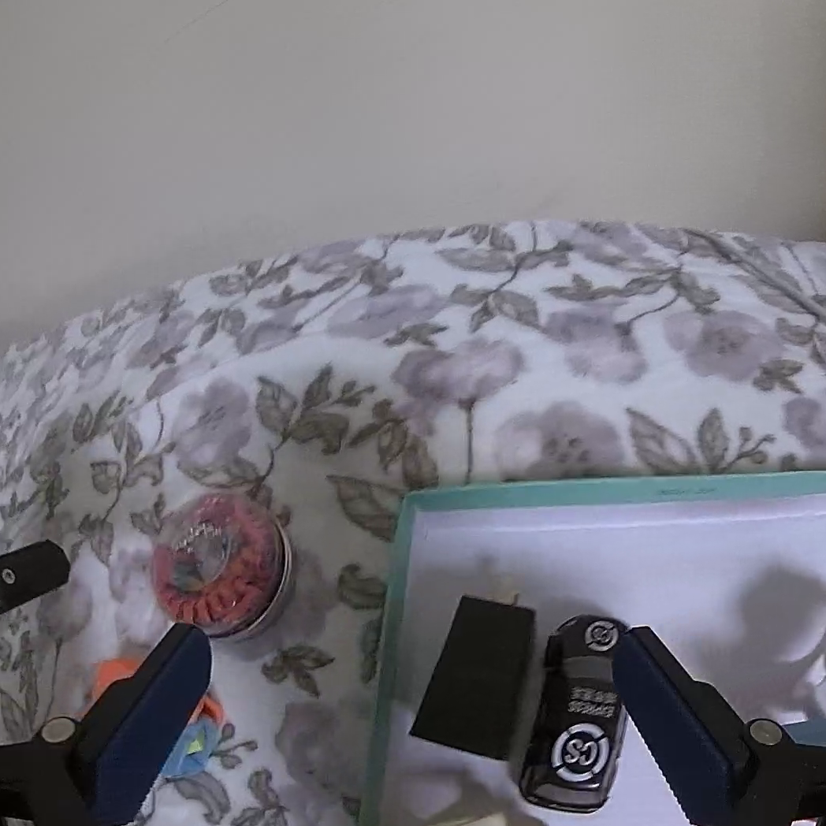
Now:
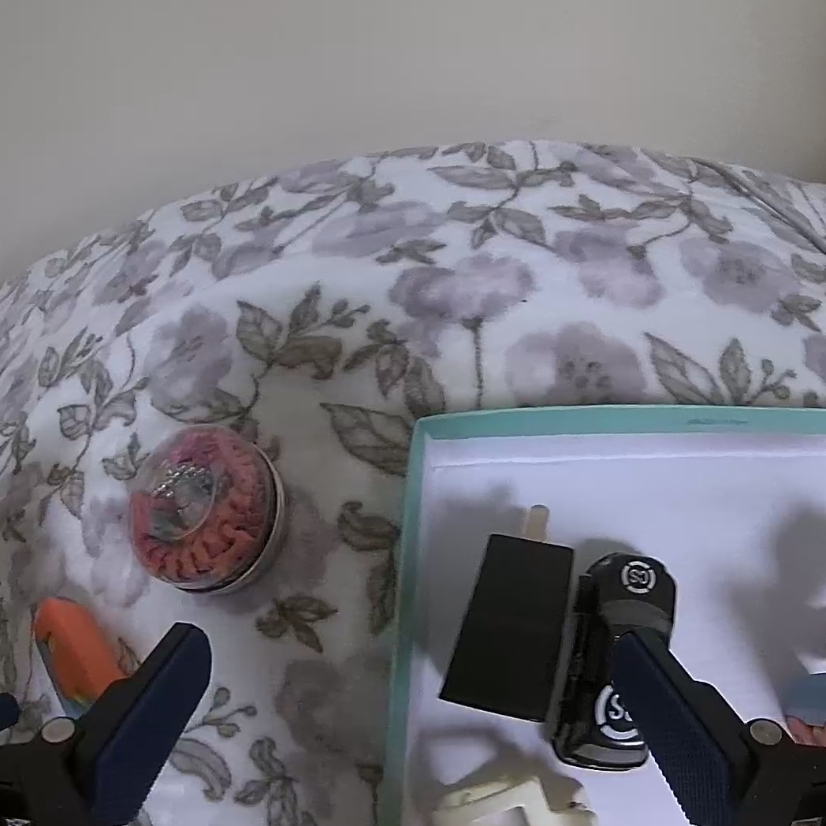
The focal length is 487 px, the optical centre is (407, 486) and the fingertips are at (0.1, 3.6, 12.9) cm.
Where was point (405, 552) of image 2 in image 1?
[389, 610]
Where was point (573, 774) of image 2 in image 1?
[537, 814]
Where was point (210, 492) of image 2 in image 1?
[225, 550]
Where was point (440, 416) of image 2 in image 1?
[429, 490]
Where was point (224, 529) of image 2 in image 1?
[237, 583]
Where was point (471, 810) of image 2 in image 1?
out of view
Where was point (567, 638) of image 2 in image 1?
[531, 689]
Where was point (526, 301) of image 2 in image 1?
[516, 382]
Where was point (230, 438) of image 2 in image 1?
[246, 503]
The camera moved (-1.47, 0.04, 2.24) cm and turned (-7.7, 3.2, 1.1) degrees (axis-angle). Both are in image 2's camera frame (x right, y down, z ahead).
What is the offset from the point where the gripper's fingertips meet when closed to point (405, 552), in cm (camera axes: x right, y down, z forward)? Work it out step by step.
In image 1: (389, 610)
Lens distortion: small
With the camera's turn undone = (389, 610) rotated by (7.7, -3.2, -1.1) degrees = (364, 543)
Parallax in x = 364 - 405 = -41 px
Pixels from centre = 364 - 407 = -43 px
Depth = (focal length · move right - pixels from centre · move ahead) / parallax = (487 · (-1.47) - (-43) · 2.24) / (-41) = (-715.89 - (-96.32)) / (-41) = -619.57 / (-41) = 15.1 cm
Right of the camera = (x - centre x) · depth / focal length = (405 - 407) · 15.1 / 487 = -0.1 cm
Down from the camera = (y - centre y) · depth / focal length = (552 - 486) · 15.1 / 487 = 2.0 cm
Offset = (right, down, depth) - fingertips = (-0.1, 2.0, 15.1) - (0.1, 3.6, 12.9) = (-0.2, -1.6, 2.2) cm
Would closing now pinch that exact spot? no
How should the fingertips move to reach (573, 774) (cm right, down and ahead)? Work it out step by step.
In image 1: (537, 814)
Lens distortion: large, but it mostly cancels out here
With the camera's turn undone = (537, 814) rotated by (7.7, -3.2, -1.1) degrees = (505, 721)
Parallax in x = 505 - 573 = -68 px
Pixels from centre = 505 - 407 = 98 px
Depth = (focal length · move right - pixels from centre · move ahead) / parallax = (487 · (-1.47) - 98 · 2.24) / (-68) = (-715.89 - 219.52) / (-68) = -935.41 / (-68) = 13.8 cm
Right of the camera ≈ 5.7 cm
Down from the camera ≈ 9.8 cm
Offset = (right, down, depth) - fingertips = (5.7, 9.8, 13.8) - (0.1, 3.6, 12.9) = (5.6, 6.2, 0.9) cm
Would closing now pinch that exact spot? no
